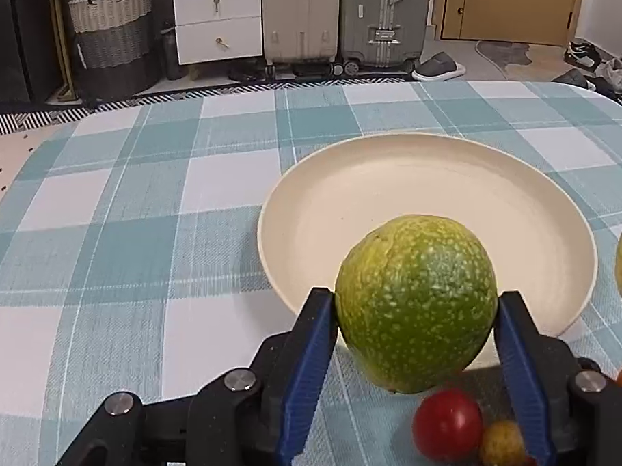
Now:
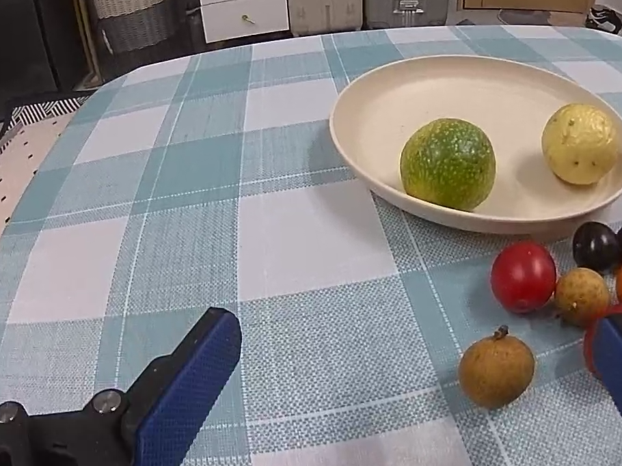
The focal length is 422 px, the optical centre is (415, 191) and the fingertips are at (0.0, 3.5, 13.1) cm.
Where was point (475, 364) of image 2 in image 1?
out of view
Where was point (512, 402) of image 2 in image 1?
out of view
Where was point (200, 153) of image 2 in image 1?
[135, 236]
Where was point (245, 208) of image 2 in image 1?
[171, 313]
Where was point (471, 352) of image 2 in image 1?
out of view
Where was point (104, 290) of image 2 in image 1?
[41, 386]
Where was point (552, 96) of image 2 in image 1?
[510, 182]
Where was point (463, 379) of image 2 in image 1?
out of view
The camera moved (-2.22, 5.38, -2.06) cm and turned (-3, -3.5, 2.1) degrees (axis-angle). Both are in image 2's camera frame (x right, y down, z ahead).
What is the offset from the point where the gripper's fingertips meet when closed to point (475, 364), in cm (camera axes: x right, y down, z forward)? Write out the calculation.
Match in image 1: out of view, so can't triangulate
Estimated depth ≈ 14.2 cm
Right of the camera ≈ 2.2 cm
Down from the camera ≈ 6.3 cm
From the fingertips = (right, down, depth) - fingertips = (2.2, 6.3, 14.2) - (0.0, 3.5, 13.1) = (2.2, 2.8, 1.1) cm
Is that point where the fingertips would close? no
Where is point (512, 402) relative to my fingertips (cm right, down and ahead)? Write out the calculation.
Match in image 1: out of view, so can't triangulate
Estimated depth ≈ 15.3 cm
Right of the camera ≈ 4.0 cm
Down from the camera ≈ 8.6 cm
From the fingertips = (right, down, depth) - fingertips = (4.0, 8.6, 15.3) - (0.0, 3.5, 13.1) = (4.0, 5.1, 2.2) cm
Is that point where the fingertips would close? no
